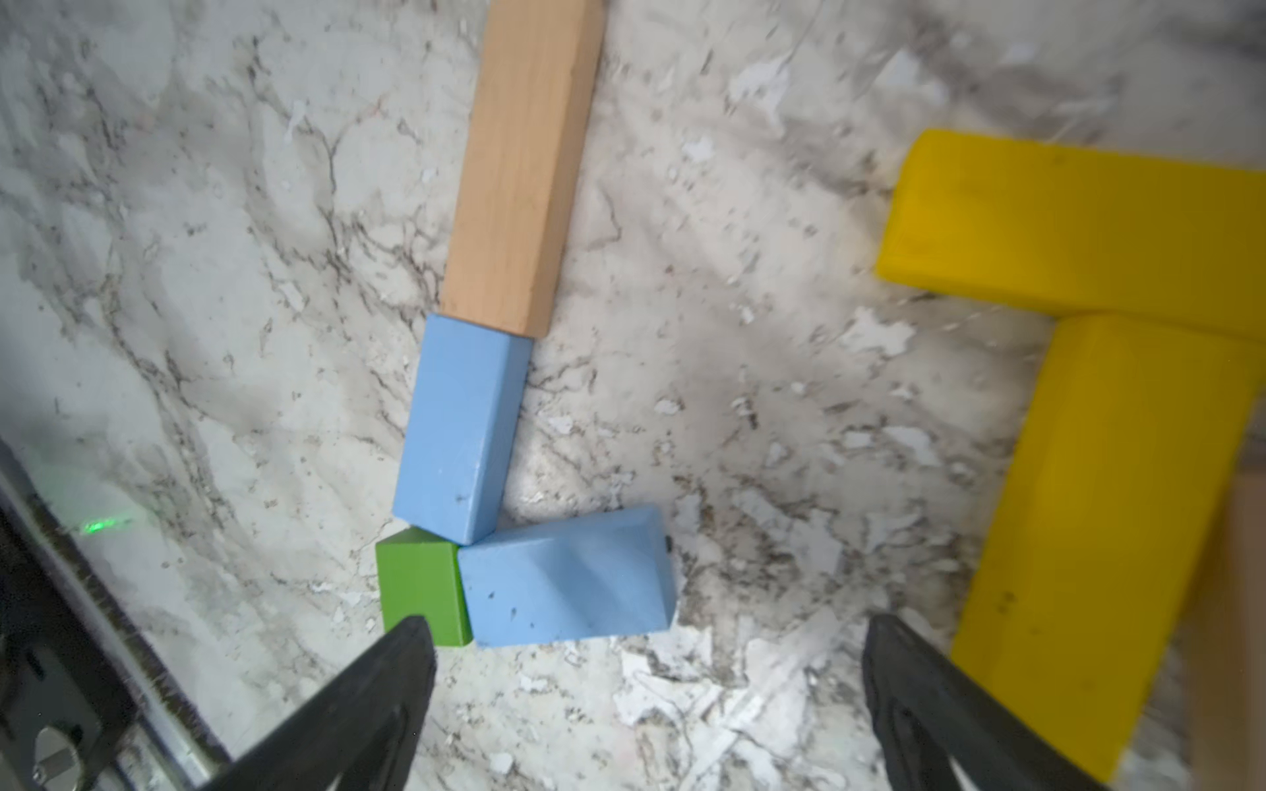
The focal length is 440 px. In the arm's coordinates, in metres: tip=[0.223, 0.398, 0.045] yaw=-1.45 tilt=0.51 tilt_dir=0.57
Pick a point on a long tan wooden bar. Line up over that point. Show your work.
Long tan wooden bar: at (524, 165)
Where the gripper would land: (659, 596)
Offset right in the picture: about -0.039 m
Offset up in the picture: about 0.110 m
Picture right, in the arm's axes = (cos(yaw), sin(yaw)) = (cos(-1.45), sin(-1.45)) = (0.121, -0.993)
Picture up, in the arm's axes = (-sin(yaw), cos(yaw)) = (0.993, 0.121)
Move = offset right * picture right + offset up * picture up = -0.039 * (0.121, -0.993) + 0.110 * (0.993, 0.121) = (0.105, 0.052) m
New position = tip + move = (0.223, 0.398) + (0.105, 0.052) = (0.328, 0.450) m
Distance to move = sqrt(0.105^2 + 0.052^2) = 0.117 m
Lined up before moving (within 0.02 m)? 0.117 >= 0.02, so no
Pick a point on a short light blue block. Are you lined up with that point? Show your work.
Short light blue block: at (463, 428)
Where the gripper would land: (659, 596)
Offset right in the picture: about -0.060 m
Offset up in the picture: about 0.040 m
Picture right, in the arm's axes = (cos(yaw), sin(yaw)) = (cos(-1.45), sin(-1.45)) = (0.121, -0.993)
Picture up, in the arm's axes = (-sin(yaw), cos(yaw)) = (0.993, 0.121)
Move = offset right * picture right + offset up * picture up = -0.060 * (0.121, -0.993) + 0.040 * (0.993, 0.121) = (0.032, 0.064) m
New position = tip + move = (0.223, 0.398) + (0.032, 0.064) = (0.255, 0.462) m
Distance to move = sqrt(0.032^2 + 0.064^2) = 0.072 m
Lined up (within 0.02 m)? 0.072 >= 0.02, so no
